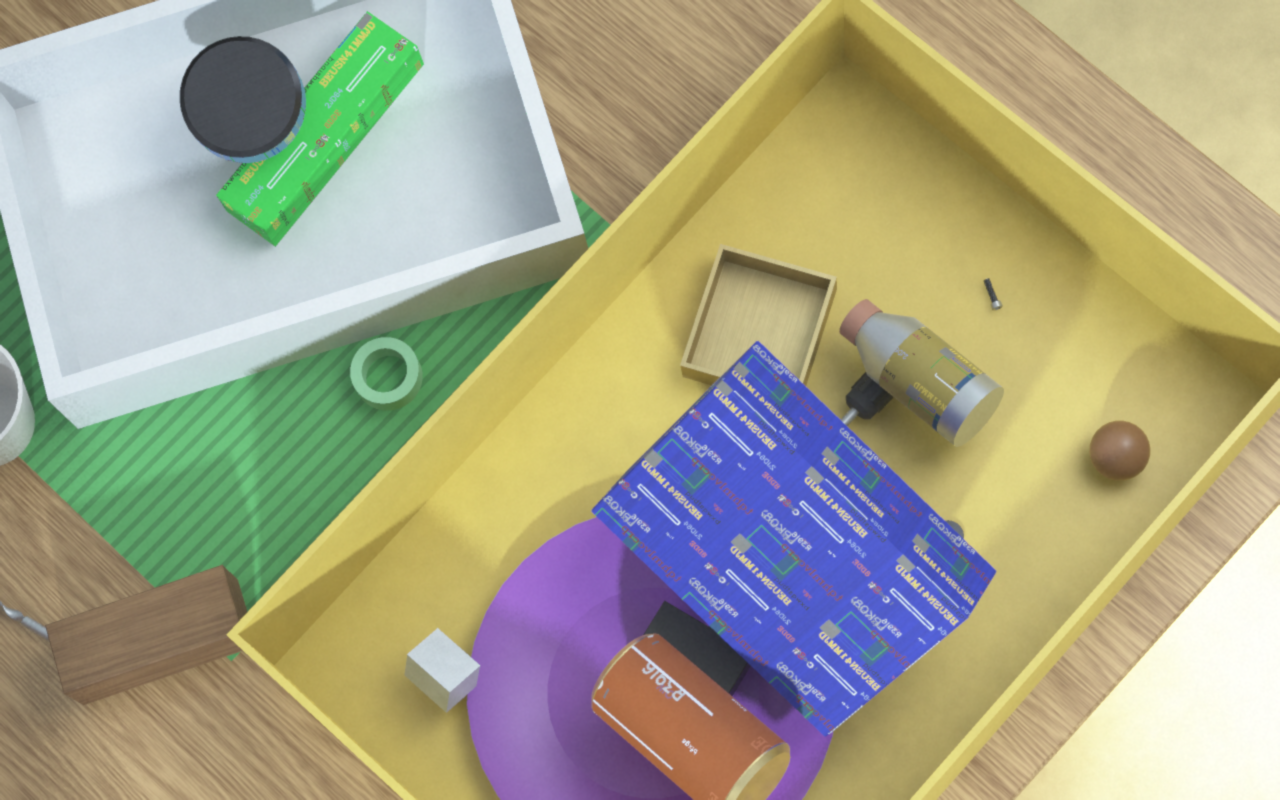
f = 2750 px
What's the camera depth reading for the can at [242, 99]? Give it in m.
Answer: 1.90 m
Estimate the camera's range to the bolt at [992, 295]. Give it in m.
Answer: 1.90 m
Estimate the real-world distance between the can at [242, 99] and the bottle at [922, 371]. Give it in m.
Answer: 0.51 m
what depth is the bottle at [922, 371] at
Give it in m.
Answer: 1.82 m
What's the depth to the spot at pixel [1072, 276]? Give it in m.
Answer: 1.91 m
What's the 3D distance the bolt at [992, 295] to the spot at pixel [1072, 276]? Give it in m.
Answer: 0.06 m
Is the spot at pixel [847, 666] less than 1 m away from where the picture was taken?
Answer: no
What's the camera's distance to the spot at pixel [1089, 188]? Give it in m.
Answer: 1.81 m
